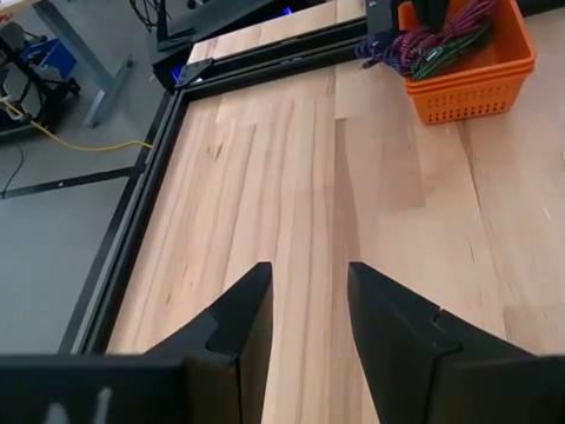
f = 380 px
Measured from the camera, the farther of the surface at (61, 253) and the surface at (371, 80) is the surface at (61, 253).
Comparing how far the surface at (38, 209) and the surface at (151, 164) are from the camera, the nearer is the surface at (151, 164).
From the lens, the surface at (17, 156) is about two hundred sixty-seven centimetres away.
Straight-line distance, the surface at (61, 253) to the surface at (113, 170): fifty-five centimetres.
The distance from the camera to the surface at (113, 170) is two hundred eighteen centimetres.
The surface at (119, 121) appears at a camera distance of two hundred forty-seven centimetres.
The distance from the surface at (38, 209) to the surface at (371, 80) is two hundred thirty-one centimetres.
